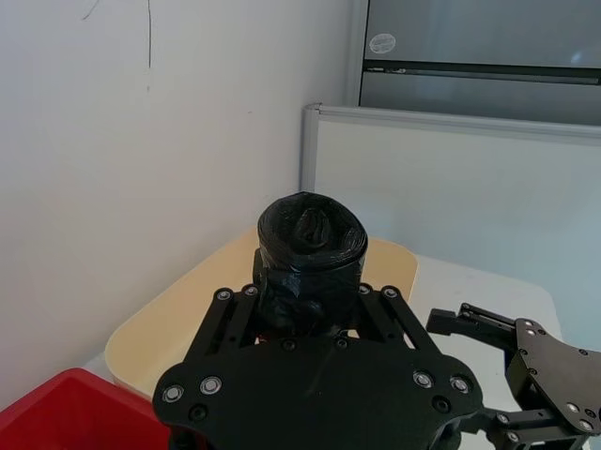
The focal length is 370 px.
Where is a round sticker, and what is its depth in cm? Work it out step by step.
Location: (383, 41)
Edges: (368, 43), (395, 43)
Span in pixels = 395 - 368 = 27 px
Actual span ~ 7.3 cm
Distance = focal length * actual span / span in pixels = 370 * 7.3 / 27 = 100.0 cm
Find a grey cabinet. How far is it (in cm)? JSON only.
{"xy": [488, 81], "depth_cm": 93.3}
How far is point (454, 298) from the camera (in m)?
0.633
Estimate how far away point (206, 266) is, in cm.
54.0
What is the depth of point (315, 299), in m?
0.145
